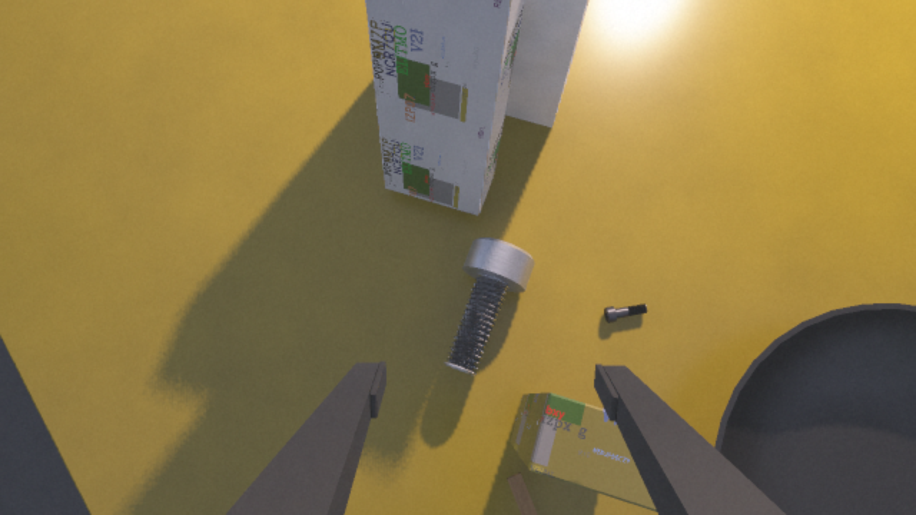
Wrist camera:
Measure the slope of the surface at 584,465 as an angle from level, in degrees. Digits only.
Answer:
0
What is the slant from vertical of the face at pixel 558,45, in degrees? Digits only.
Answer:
0
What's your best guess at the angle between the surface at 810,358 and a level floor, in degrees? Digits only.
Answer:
40
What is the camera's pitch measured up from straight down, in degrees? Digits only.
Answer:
14
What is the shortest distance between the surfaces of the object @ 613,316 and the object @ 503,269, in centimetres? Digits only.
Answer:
4.8
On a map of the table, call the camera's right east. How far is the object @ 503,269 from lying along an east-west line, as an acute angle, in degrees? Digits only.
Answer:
69
